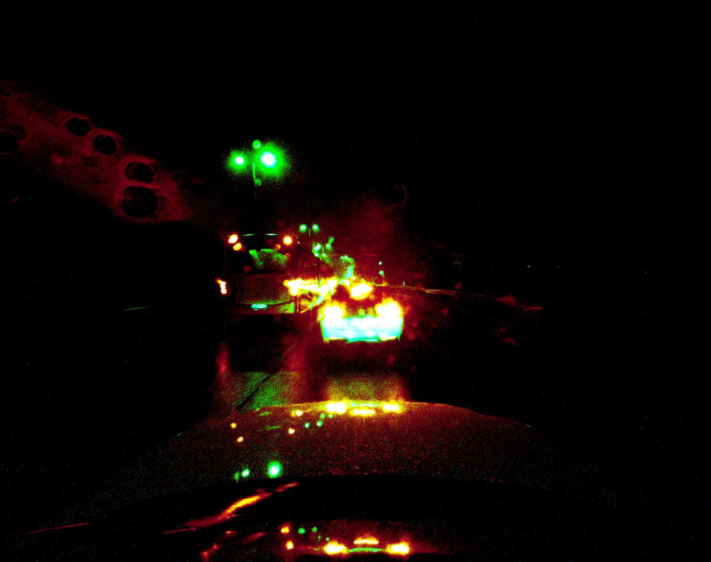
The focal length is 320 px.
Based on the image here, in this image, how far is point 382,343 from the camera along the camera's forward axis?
6.36 m

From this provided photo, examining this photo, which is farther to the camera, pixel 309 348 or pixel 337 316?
pixel 309 348

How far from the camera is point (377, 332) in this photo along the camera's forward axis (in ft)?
20.6

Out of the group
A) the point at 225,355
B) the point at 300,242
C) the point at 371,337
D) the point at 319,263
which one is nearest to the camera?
the point at 371,337

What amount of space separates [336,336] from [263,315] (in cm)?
510

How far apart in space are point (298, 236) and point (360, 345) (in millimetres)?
5323

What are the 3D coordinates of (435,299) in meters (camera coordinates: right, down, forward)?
(5.63, 1.28, 22.79)

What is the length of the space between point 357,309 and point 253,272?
5.51m

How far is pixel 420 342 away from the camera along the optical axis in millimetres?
7895

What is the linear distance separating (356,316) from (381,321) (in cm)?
50

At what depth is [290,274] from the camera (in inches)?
419

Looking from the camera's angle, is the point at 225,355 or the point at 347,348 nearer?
the point at 347,348

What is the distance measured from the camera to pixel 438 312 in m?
15.0

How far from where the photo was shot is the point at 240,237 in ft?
35.0

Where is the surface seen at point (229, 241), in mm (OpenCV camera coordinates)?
(-4186, -1291, 10634)

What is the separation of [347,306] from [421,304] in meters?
13.7

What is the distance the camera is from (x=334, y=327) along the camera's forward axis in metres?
6.36

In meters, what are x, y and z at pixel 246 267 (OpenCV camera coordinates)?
(-3.62, -0.43, 10.59)

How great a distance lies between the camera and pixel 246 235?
1079 cm

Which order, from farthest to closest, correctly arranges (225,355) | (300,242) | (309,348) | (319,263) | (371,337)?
(319,263), (300,242), (225,355), (309,348), (371,337)

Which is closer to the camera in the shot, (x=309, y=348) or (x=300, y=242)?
(x=309, y=348)

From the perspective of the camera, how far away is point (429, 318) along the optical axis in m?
12.4

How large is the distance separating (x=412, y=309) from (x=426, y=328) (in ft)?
21.9
